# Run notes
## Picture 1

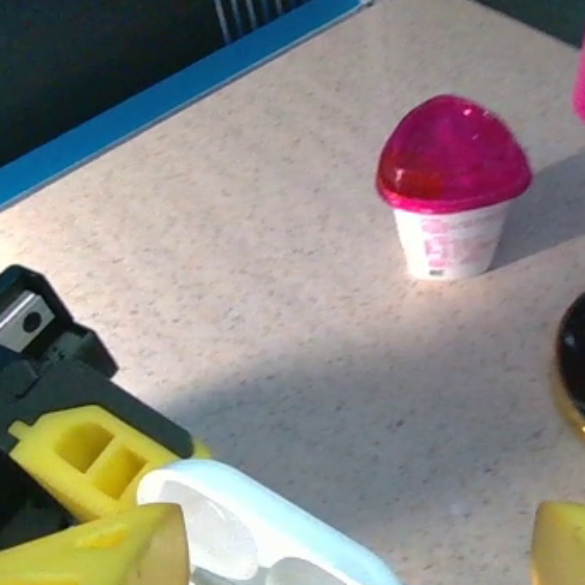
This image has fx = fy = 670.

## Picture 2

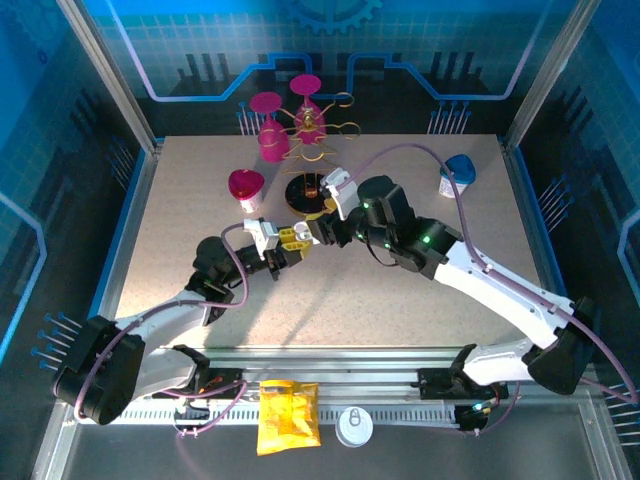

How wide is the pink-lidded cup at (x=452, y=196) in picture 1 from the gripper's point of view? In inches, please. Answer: Around 3.7 in across.
